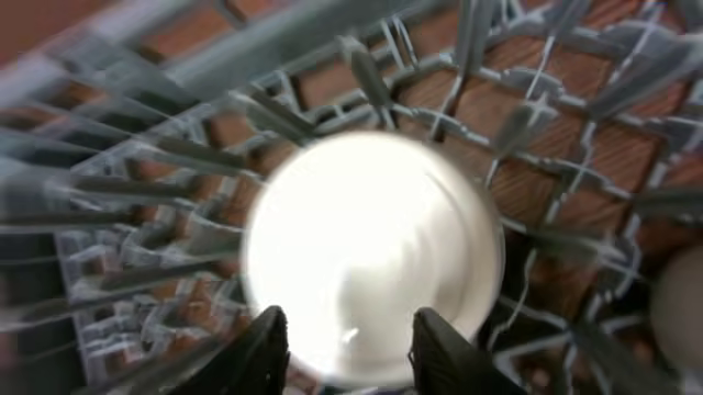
### From where the camera stands, is the spot at x=227, y=262 or the spot at x=135, y=36 closer?
The closer one is the spot at x=135, y=36.

### How far is the spot at x=135, y=40 from me, looking through this camera? (in millimetres)
Somewhere near 173 millimetres.

### How much distance separates the camera from the spot at x=346, y=190? (in millimetres)
It's 135 millimetres away.

### Give me the depth of the spot at x=369, y=235. (in millimetres)
It's roughly 130 millimetres from the lens.

### How far is the spot at x=268, y=315 from me, looking through this camera? (in millimetres)
Its depth is about 88 millimetres.

### I'd like the distance from the camera to the spot at x=475, y=74. (in millimetres)
208 millimetres.

### How distant is the spot at x=346, y=190 from the spot at x=369, y=235? (in millimetres)
Just about 19 millimetres.

### How distant is the spot at x=135, y=40 from the spot at x=268, y=315? (in millimetres)
Around 160 millimetres, point to point.

